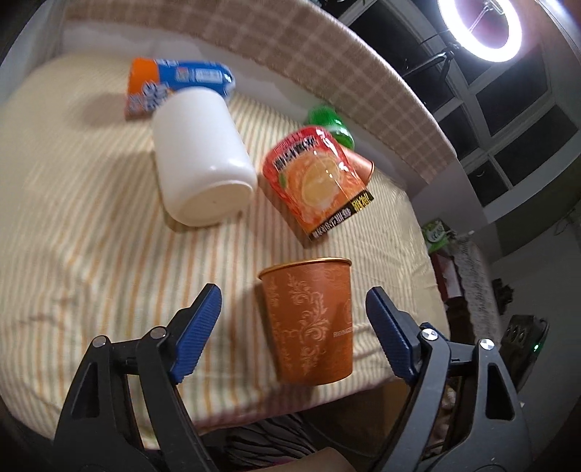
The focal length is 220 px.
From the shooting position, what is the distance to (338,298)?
5.49 inches

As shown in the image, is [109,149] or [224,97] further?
[224,97]

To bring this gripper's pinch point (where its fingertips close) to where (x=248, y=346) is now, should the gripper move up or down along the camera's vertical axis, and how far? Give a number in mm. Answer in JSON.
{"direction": "down", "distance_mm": 53}

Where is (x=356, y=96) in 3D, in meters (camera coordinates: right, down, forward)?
(0.119, -0.243, 0.340)

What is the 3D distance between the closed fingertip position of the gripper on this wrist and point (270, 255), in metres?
0.078

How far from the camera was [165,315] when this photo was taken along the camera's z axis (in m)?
0.127

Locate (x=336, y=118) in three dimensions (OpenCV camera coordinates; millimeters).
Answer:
(77, -189, 341)

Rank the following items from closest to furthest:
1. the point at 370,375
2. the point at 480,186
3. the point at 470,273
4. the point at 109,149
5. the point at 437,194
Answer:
the point at 109,149 → the point at 370,375 → the point at 437,194 → the point at 470,273 → the point at 480,186

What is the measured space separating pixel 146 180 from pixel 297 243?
0.161m

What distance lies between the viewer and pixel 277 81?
12.36 inches

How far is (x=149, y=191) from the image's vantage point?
15.9cm

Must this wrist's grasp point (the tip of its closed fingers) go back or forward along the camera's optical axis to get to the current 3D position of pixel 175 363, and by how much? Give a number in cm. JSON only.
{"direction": "back", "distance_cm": 7.4}

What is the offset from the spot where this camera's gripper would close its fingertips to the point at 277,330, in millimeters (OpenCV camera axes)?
(-9, 34, 12)

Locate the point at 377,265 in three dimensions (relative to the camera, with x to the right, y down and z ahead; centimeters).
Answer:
(12.6, 5.1, 30.5)

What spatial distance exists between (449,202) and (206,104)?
83.7cm

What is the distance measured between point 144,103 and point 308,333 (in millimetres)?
252

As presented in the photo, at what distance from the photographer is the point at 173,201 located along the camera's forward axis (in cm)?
13.3

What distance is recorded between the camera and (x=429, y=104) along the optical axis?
110.8cm

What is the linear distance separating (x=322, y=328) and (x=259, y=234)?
111 mm

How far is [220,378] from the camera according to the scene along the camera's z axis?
126 millimetres

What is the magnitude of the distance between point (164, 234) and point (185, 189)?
0.050 m

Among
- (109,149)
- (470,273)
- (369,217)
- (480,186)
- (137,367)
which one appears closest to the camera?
(137,367)

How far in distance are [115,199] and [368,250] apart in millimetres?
310

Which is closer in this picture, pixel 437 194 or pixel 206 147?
pixel 206 147

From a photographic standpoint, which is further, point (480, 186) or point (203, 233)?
point (480, 186)

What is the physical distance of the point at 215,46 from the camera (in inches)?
9.52

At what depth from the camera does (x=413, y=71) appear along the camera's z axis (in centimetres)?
33.9
